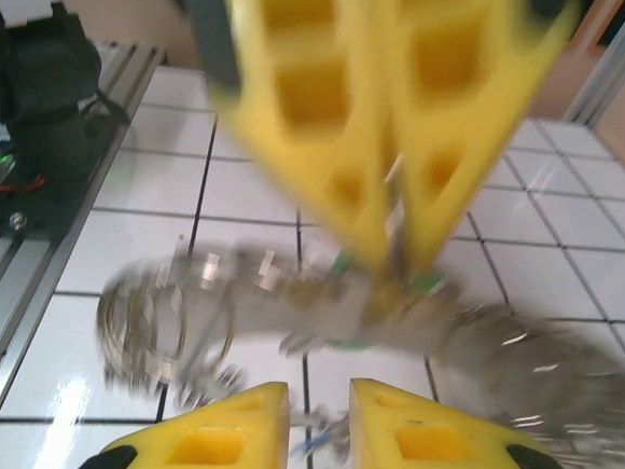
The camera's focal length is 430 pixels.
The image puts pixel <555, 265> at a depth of 453 mm.
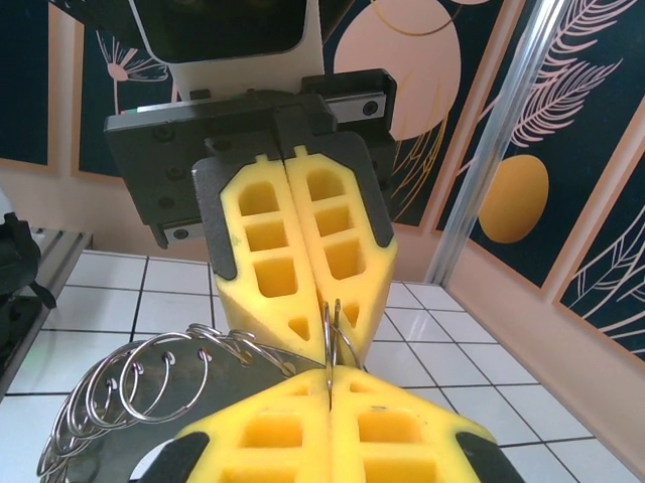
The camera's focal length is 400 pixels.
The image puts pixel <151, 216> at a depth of 148 mm.
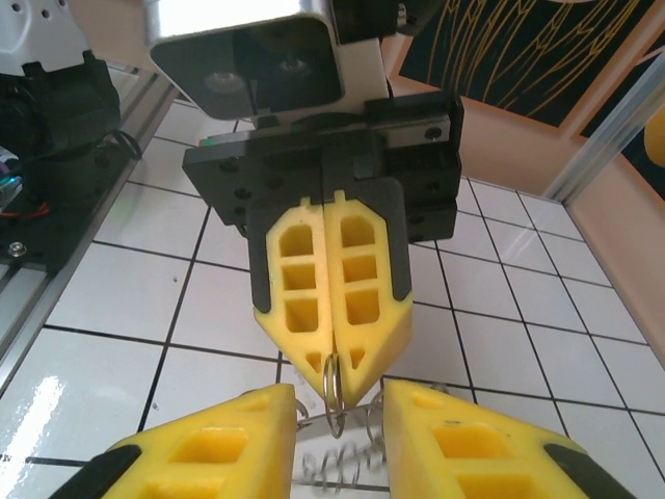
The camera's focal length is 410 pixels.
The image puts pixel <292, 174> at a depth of 146 mm.
